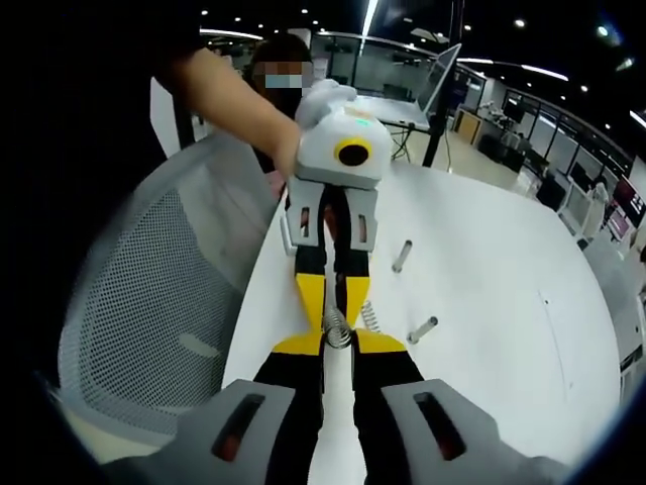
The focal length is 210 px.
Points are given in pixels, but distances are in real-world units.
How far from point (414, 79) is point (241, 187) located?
568.2cm

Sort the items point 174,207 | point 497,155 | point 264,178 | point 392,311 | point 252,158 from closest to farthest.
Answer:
point 174,207 → point 392,311 → point 252,158 → point 264,178 → point 497,155

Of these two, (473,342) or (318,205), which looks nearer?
(318,205)

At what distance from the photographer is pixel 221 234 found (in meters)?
0.281

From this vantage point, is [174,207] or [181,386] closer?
[181,386]

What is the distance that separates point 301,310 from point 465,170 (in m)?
3.477

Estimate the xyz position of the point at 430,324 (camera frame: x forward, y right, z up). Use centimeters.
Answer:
(19.6, 10.5, -9.0)

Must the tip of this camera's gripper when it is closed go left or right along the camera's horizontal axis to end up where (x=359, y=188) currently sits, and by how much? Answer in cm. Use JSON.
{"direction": "right", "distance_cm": 2.2}

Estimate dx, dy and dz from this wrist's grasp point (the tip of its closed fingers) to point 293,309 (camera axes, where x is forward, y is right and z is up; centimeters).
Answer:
(13.1, -5.1, -2.7)

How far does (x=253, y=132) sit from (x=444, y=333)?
1.206 feet

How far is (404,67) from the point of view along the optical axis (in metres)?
3.752

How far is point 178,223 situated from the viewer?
21.5cm

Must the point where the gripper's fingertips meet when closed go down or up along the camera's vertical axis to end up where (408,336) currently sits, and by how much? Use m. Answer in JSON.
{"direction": "down", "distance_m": 0.062}

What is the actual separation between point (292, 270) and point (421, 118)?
49.9 cm

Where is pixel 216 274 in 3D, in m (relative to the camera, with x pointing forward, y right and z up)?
(0.259, -0.156, -0.048)

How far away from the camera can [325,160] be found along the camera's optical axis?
14.3 centimetres

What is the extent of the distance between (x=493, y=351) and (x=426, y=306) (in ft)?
0.451

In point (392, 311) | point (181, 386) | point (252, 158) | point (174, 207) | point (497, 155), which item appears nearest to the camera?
point (181, 386)

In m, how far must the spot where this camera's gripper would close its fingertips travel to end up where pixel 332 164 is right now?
0.116

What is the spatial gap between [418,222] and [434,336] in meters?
0.236

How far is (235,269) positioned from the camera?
29.6 centimetres

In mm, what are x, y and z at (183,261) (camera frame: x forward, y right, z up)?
(213, -178, -27)

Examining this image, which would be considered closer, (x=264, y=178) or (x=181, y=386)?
(x=181, y=386)

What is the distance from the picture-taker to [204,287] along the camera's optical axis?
0.235 metres

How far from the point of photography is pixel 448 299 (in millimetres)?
282

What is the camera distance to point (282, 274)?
0.293m

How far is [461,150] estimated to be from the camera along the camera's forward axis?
358.8cm
